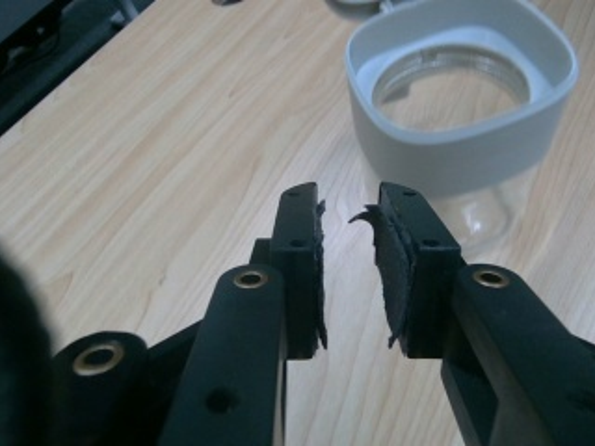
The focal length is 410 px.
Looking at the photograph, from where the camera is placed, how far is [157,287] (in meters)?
0.250

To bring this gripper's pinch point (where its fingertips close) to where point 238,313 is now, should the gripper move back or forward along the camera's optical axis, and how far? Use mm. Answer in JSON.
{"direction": "back", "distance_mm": 43}

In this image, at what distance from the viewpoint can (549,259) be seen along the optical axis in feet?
0.651

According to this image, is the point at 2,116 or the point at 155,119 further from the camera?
the point at 2,116

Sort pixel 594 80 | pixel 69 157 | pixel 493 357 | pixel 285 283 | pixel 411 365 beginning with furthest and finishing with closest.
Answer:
1. pixel 69 157
2. pixel 594 80
3. pixel 411 365
4. pixel 285 283
5. pixel 493 357

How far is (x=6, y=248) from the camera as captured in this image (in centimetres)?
29.9

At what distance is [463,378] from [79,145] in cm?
35.1

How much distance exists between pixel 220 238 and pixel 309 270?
0.183 m

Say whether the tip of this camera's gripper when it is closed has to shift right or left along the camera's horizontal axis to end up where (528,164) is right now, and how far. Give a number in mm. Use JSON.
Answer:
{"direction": "right", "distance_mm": 70}

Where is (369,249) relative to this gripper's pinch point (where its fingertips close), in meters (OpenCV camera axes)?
(0.025, 0.013, 0.116)

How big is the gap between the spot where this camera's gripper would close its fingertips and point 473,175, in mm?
57

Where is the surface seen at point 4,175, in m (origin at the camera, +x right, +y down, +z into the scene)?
(-0.241, -0.039, 0.344)

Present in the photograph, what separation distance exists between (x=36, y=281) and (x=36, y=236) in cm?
3.9

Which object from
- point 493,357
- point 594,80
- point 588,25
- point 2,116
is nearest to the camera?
point 493,357

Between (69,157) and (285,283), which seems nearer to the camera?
(285,283)

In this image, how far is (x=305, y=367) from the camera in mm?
203

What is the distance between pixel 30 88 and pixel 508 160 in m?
1.891

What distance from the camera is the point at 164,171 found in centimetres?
30.0

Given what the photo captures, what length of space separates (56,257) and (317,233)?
0.841 ft

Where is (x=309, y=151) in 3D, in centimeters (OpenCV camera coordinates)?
(0.9, -4.9, 27.5)

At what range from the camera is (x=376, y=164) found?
0.526 ft

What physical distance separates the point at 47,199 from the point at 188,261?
0.143 m

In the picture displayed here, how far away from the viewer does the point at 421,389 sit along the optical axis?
0.184 meters

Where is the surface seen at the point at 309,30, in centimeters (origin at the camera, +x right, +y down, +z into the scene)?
(1.1, -16.5, 34.5)

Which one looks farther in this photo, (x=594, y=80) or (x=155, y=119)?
(x=155, y=119)

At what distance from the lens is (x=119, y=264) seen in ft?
0.873

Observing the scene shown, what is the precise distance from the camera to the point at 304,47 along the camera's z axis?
0.335m
